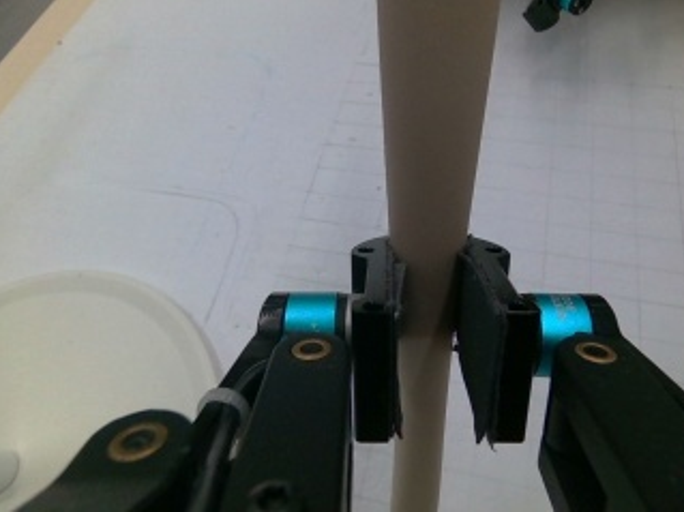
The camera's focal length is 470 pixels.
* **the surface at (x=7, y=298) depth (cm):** 27.8
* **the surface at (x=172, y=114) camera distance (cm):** 35.2
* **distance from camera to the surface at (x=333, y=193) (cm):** 29.2
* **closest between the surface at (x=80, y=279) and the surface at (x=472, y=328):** surface at (x=472, y=328)
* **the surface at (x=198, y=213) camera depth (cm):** 30.1
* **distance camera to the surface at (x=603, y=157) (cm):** 27.2
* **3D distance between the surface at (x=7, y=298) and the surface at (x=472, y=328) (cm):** 28.6
